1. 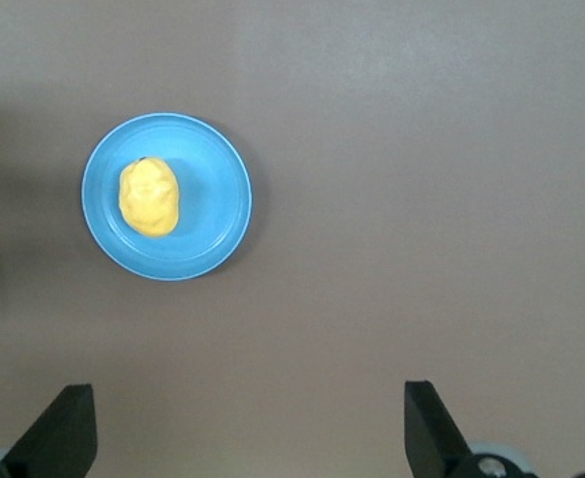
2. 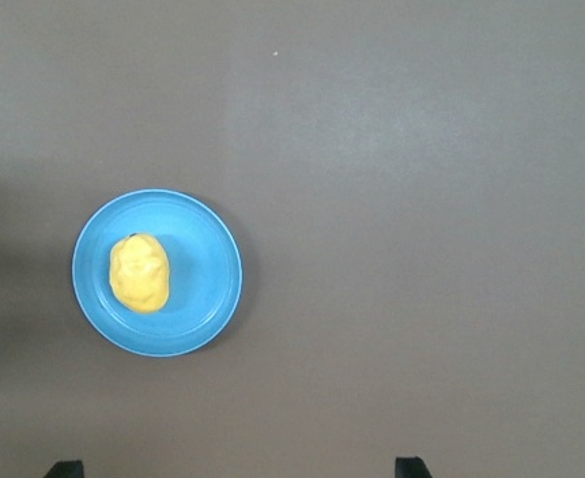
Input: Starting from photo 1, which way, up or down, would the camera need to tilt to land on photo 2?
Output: up
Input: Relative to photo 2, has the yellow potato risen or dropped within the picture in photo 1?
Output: risen
